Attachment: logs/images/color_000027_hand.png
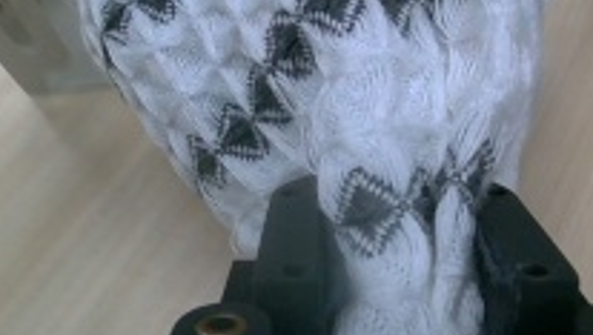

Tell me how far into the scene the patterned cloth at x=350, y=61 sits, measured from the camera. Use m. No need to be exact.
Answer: 0.09 m.
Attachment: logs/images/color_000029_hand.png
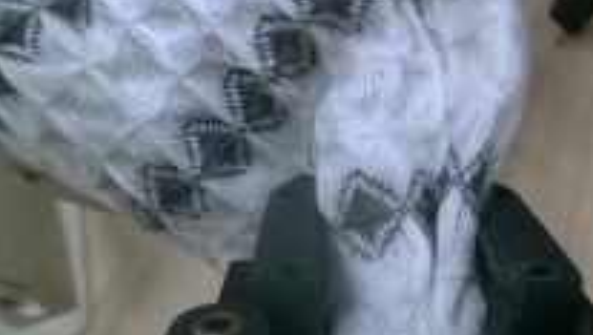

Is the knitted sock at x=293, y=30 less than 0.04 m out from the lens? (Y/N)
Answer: N.
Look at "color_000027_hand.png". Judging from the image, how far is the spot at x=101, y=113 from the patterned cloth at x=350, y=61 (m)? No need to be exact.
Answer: 0.14 m.
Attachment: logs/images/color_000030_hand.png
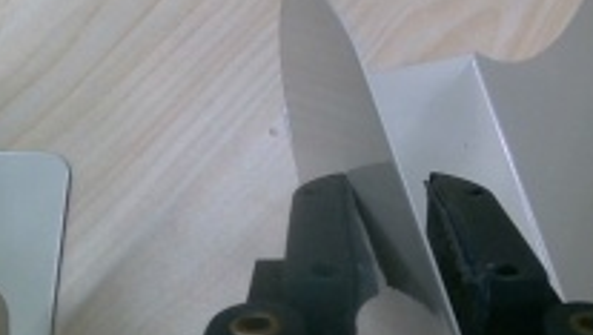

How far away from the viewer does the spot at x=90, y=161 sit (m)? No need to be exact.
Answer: 0.24 m.
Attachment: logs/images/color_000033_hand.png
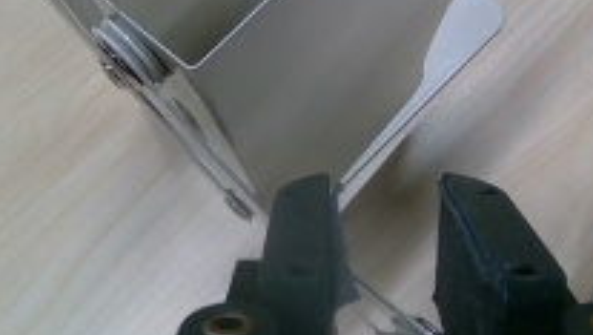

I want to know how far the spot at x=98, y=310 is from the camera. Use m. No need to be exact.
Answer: 0.24 m.
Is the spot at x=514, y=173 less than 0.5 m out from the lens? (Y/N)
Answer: Y.
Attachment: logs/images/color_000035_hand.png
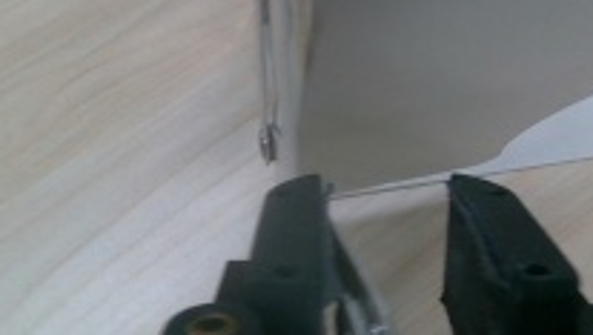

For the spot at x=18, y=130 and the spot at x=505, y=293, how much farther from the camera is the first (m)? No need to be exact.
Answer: 0.16 m.
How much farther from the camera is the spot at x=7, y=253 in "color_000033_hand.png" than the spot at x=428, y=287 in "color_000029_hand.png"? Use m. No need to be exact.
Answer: 0.17 m.
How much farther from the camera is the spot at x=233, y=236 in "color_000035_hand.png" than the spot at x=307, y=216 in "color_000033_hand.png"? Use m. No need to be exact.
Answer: 0.12 m.
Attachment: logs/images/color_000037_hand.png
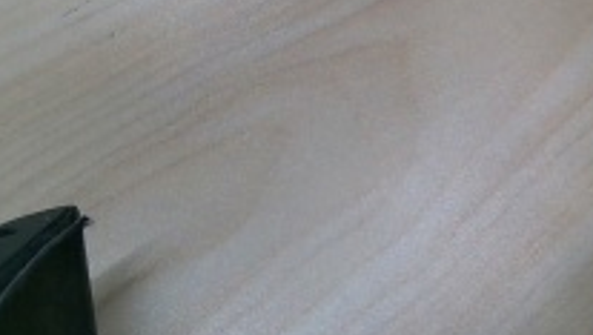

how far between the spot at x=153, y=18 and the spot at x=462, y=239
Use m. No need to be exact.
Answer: 0.08 m.
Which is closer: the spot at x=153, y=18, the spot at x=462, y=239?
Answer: The spot at x=462, y=239.
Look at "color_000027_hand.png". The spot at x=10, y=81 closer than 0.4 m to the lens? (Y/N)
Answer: Y.
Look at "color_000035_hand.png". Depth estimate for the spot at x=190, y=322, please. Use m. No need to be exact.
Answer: 0.07 m.
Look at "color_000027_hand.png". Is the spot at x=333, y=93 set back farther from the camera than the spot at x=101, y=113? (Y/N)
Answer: N.
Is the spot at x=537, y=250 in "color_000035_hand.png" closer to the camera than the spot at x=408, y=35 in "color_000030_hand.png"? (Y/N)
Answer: Y.
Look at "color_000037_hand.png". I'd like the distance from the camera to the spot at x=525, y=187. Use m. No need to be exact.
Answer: 0.11 m.
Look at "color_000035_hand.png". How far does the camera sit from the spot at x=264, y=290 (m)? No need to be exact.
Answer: 0.08 m.
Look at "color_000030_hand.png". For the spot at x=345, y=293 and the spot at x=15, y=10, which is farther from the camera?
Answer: The spot at x=15, y=10.
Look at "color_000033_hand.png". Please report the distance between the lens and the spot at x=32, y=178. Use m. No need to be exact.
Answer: 0.26 m.
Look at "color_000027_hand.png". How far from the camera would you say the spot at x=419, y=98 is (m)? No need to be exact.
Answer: 0.09 m.
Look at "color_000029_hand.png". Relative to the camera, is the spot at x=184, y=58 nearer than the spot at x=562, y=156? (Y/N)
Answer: Y.
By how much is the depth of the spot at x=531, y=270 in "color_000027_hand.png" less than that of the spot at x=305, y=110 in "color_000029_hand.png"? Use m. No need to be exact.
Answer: 0.02 m.
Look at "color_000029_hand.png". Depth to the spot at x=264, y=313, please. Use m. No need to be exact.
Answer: 0.07 m.
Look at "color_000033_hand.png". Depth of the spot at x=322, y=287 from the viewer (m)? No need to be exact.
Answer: 0.08 m.
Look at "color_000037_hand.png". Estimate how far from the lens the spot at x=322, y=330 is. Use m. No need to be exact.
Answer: 0.10 m.
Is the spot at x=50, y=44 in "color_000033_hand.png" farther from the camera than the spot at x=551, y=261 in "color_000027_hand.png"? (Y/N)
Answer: Y.
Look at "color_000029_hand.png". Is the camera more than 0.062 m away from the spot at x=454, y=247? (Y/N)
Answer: Y.
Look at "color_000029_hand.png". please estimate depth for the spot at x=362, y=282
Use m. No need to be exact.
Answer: 0.08 m.
